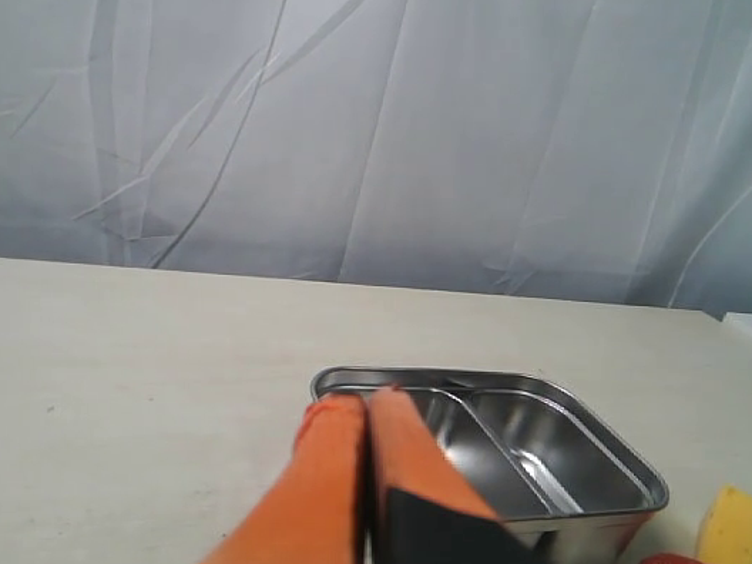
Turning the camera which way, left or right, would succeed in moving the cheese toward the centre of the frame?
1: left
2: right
2
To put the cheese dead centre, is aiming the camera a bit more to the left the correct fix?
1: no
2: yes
1
